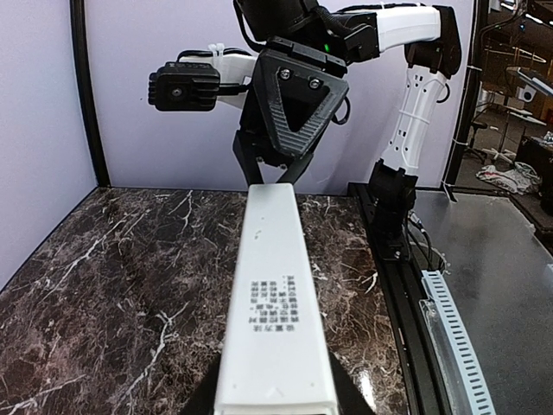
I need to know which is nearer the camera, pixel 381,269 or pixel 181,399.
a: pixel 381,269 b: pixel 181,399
b
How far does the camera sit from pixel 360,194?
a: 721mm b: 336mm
a
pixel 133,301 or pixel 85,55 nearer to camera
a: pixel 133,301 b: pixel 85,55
a
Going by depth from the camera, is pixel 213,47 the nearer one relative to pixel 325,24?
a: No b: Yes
b
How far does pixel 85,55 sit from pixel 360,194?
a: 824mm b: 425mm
a
